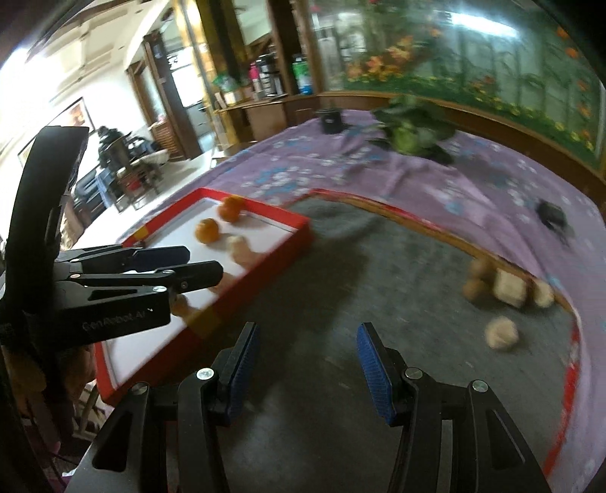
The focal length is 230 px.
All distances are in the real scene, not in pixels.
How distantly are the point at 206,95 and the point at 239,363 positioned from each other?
2.422 m

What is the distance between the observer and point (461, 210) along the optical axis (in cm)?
24.1

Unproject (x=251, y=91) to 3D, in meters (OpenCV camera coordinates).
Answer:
(-0.463, -1.534, 1.556)

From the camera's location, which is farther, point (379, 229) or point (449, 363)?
point (379, 229)

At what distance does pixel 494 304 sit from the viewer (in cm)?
16.0

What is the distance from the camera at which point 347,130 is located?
0.493 metres

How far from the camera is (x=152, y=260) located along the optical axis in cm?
16.4

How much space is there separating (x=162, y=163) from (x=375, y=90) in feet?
9.256

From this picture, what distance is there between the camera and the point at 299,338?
181 millimetres

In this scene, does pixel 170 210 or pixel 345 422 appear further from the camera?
pixel 170 210

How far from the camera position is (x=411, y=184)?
298mm

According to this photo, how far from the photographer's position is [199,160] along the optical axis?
2.989 m

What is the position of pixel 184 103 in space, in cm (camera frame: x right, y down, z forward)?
(-190.1, -260.4, 262.1)

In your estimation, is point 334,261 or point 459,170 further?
point 459,170

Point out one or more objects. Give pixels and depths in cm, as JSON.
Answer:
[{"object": "grey mat", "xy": [363, 303], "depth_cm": 19.2}]

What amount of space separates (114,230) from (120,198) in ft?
3.248

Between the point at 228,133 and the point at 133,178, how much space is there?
1.648 m

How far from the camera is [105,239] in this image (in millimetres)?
2130
